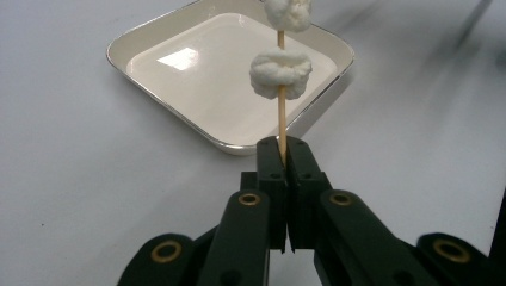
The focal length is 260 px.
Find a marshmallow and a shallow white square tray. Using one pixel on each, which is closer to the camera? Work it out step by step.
Marshmallow: pixel (279, 66), depth ≈ 9.6 cm
Shallow white square tray: pixel (185, 55), depth ≈ 21.6 cm
Depths: 9.6 < 21.6
Answer: marshmallow
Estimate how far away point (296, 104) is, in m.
0.191
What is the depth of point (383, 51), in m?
0.246
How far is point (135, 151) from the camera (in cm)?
15.9
